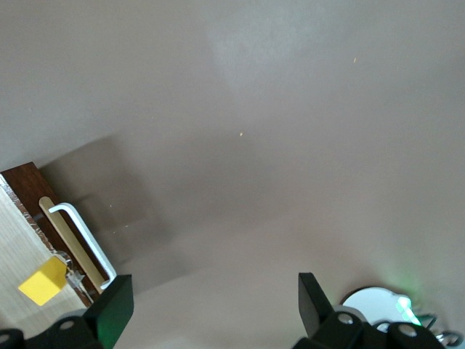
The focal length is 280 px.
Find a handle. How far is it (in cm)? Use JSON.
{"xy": [84, 236], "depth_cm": 46.4}
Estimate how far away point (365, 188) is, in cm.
58.5
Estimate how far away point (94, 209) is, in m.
0.60
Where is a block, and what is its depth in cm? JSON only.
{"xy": [43, 281], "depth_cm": 45.5}
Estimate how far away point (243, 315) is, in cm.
68.8
